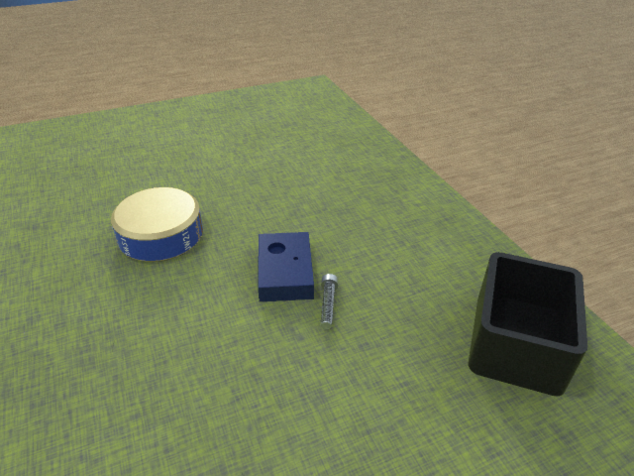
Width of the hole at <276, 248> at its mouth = 1.7 centimetres
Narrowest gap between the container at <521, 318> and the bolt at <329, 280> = 11.2 centimetres
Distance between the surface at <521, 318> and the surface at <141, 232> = 34.8 centimetres
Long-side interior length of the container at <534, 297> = 8.1 centimetres
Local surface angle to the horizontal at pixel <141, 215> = 0°
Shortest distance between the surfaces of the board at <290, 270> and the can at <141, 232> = 6.1 centimetres
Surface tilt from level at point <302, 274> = 0°
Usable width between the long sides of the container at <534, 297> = 6.0 centimetres
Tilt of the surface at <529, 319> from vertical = 90°
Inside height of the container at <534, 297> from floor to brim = 4.4 centimetres
